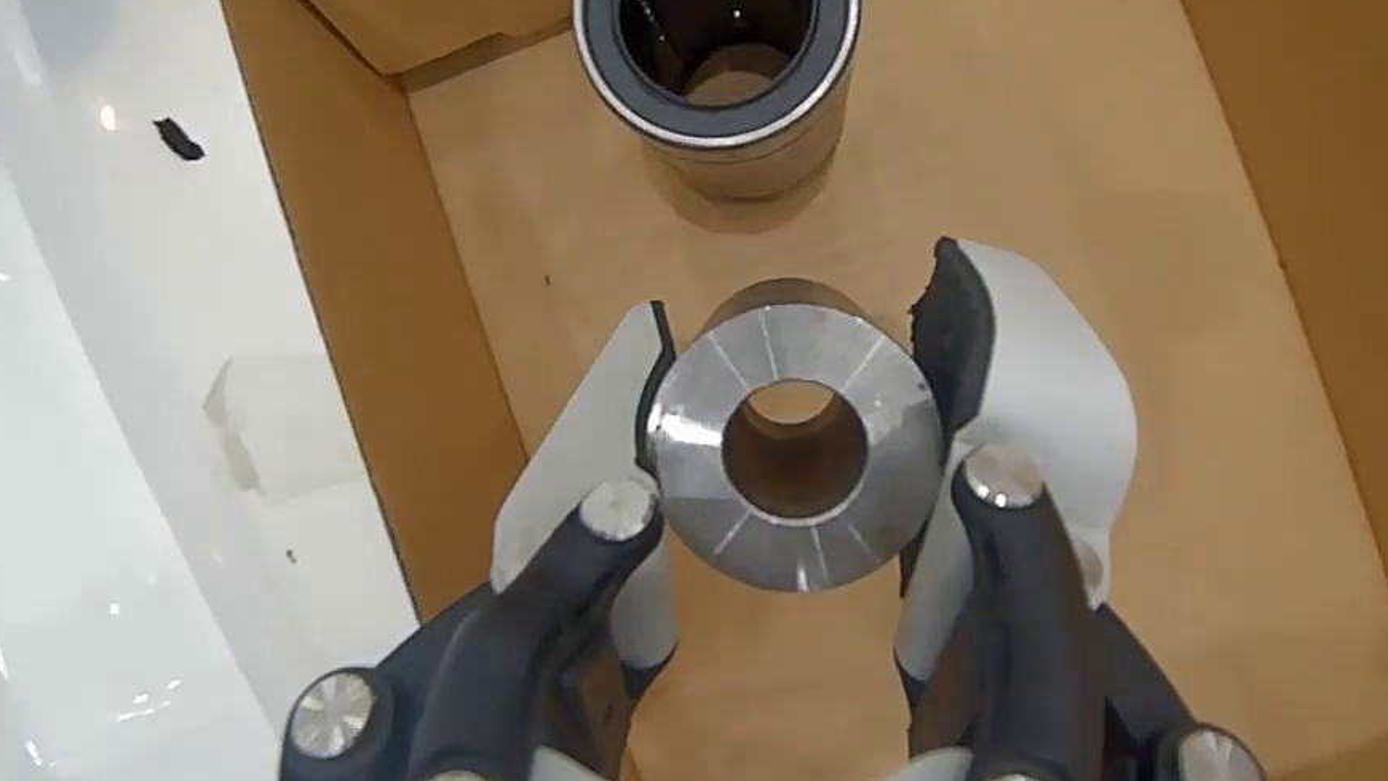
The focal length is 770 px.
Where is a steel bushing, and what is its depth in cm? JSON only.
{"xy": [877, 452], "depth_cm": 10.5}
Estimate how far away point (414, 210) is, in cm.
19.6
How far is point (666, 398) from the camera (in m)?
0.107
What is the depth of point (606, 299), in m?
0.205
